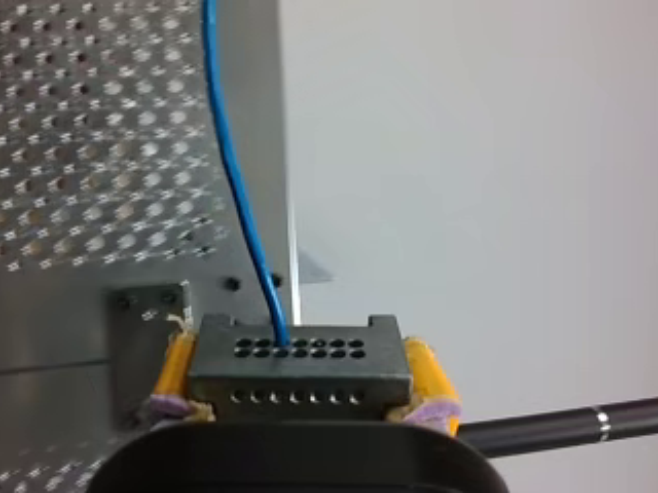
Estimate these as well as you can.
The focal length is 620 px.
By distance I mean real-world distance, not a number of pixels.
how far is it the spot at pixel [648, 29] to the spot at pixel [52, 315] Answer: 121.8cm
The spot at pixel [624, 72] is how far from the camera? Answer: 121.0cm
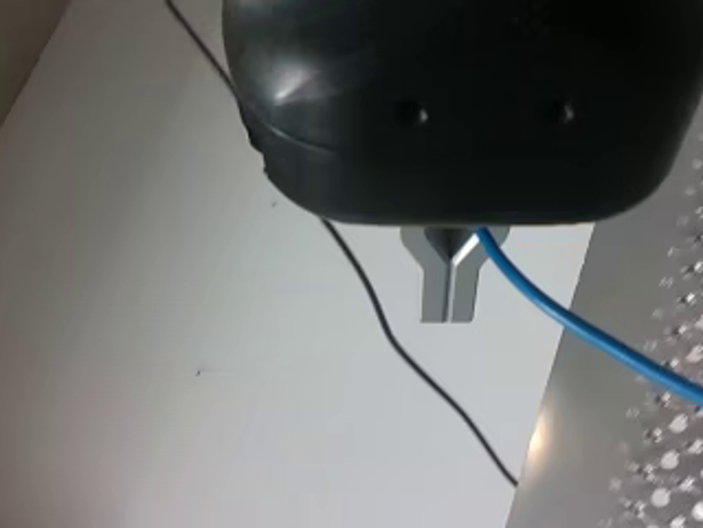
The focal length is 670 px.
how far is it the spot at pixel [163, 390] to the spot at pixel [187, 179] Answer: 54.4cm
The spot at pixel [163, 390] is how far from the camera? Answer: 144.4cm
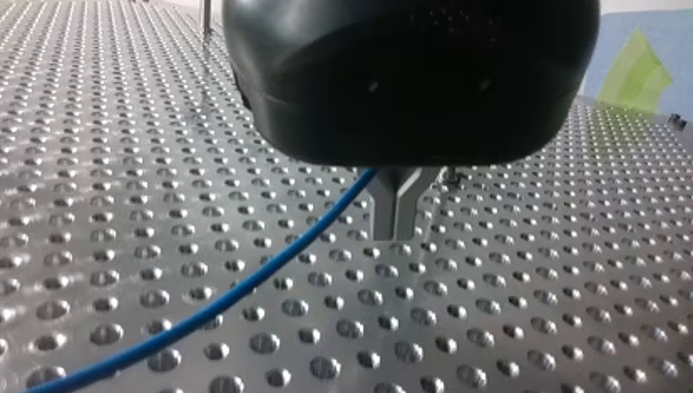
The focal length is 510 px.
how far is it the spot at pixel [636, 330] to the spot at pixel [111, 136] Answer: 26.6cm
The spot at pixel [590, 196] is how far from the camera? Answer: 30.9cm
